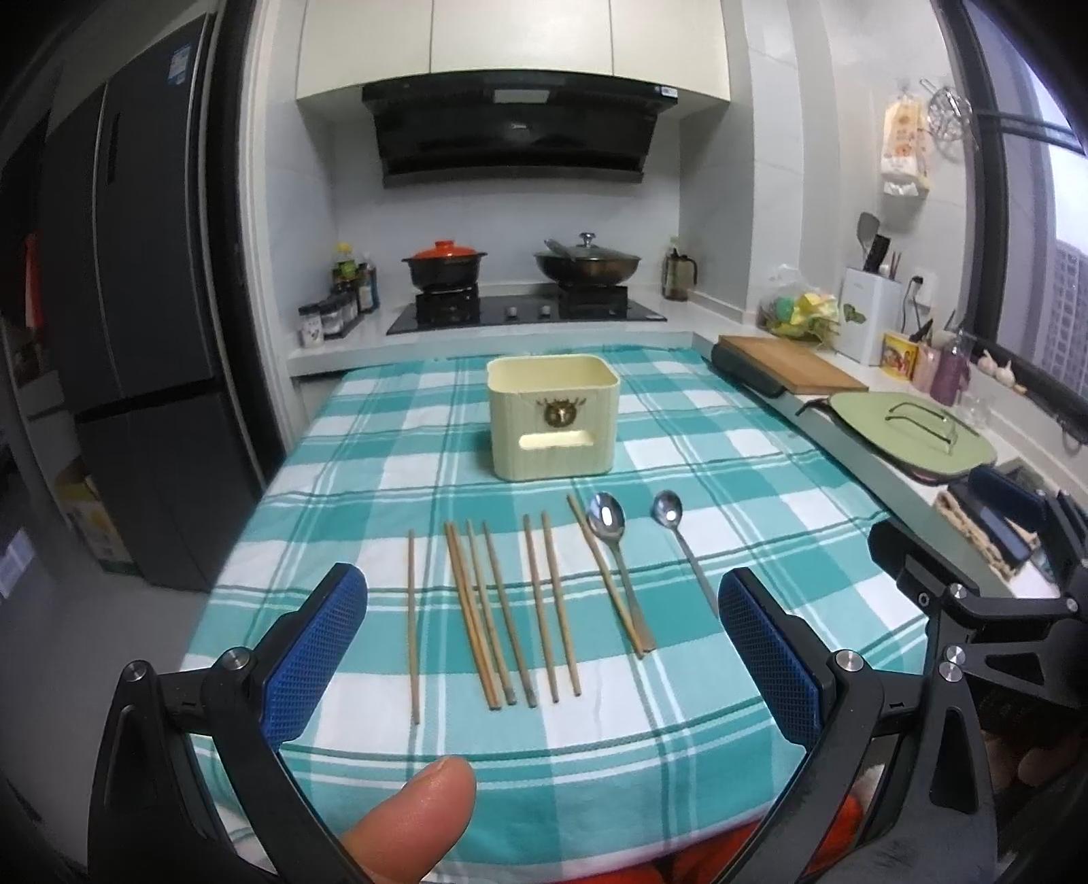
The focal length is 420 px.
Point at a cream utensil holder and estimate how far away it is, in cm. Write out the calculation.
Location: (553, 406)
Opposite edges: (490, 419), (617, 415)
Apparent size = √((617 - 490)² + (419 - 415)²) = 127 px
Real size ≈ 15.3 cm
Distance from the camera = focal length · real size / apparent size = 420 · 15.3 / 127 = 50.6 cm
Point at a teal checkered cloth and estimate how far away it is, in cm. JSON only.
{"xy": [670, 750], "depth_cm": 23.1}
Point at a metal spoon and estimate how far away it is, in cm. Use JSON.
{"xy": [606, 514], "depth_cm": 44.7}
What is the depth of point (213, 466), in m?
0.902
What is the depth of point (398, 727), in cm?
24.8
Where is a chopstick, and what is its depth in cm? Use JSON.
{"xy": [549, 547], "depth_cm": 42.5}
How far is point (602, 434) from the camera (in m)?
0.516
